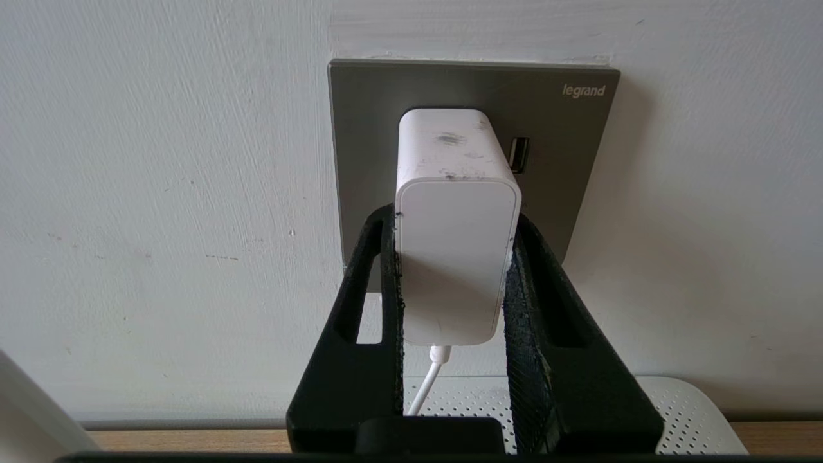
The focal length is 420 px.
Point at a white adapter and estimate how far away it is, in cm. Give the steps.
Location: (456, 256)
Edges: (395, 227), (515, 227)
Apparent span = 515 − 395 = 120 px
Physical span ≈ 3.0 cm
Distance from the camera = focal length × physical span ÷ apparent span = 420 × 3.0 ÷ 120 = 10.5 cm
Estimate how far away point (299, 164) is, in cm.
15.0
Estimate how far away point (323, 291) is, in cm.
18.6
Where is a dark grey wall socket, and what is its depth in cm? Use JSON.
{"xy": [373, 129], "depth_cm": 13.5}
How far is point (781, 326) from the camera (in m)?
0.207
